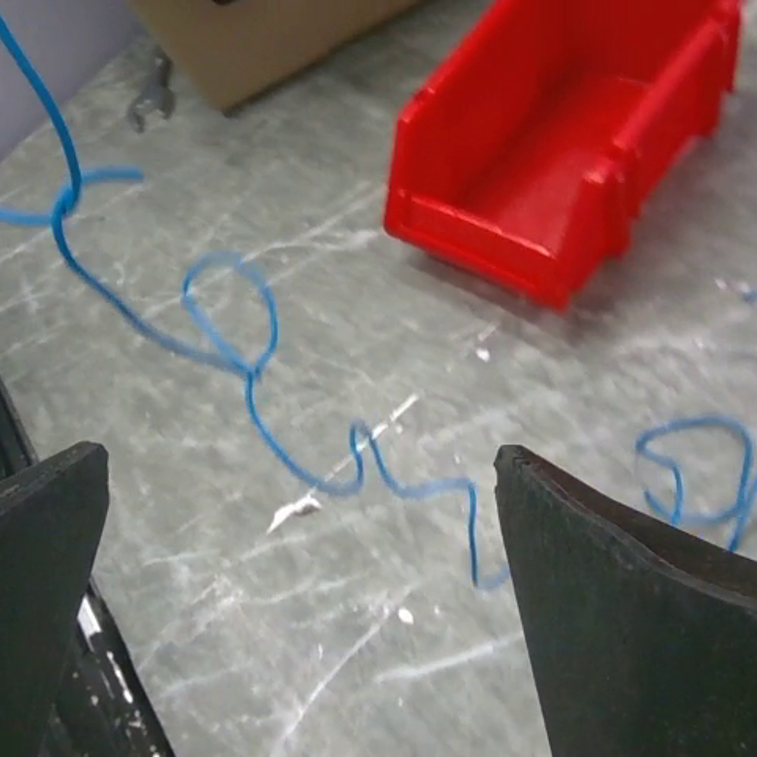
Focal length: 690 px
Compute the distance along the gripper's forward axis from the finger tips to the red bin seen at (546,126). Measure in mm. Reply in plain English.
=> Looks like 311 mm.
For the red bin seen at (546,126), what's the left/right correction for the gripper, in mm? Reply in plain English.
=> Something like 143 mm right.
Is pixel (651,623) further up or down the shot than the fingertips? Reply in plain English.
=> In the shot, pixel (651,623) appears further down.
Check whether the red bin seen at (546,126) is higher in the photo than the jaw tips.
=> Yes.
